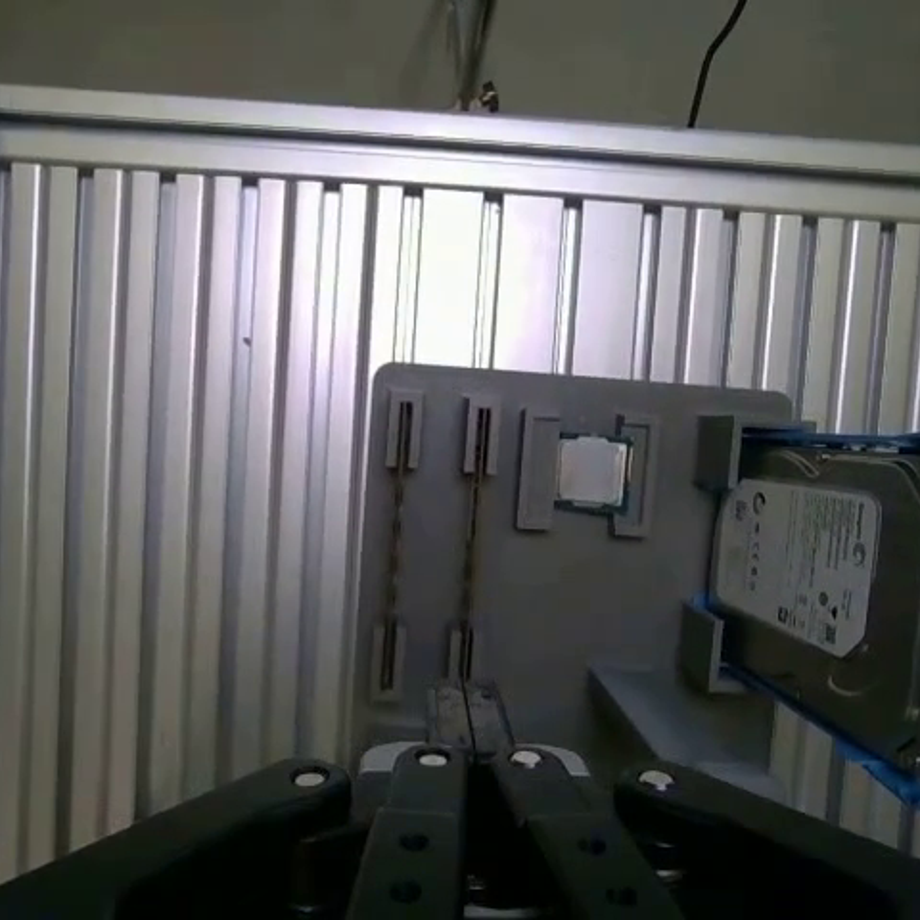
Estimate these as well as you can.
Q: width of the square silver processor chip? Tell me briefly.
A: Approximately 3.3cm.
Q: Could you estimate how far the square silver processor chip is from the camera? Tell me briefly.
A: Roughly 36.0cm.
Q: The twin cradle at x=390, y=658 and the square silver processor chip at x=589, y=470: distance? Tell me briefly.
A: Straight line: 12.9cm.
Q: Please tell me the depth of the twin cradle as seen from the camera. Tell me briefly.
A: Around 35.5cm.
Q: Find the depth of the flat grey plastic fixture plate. Tell me briefly.
A: 37.3cm.
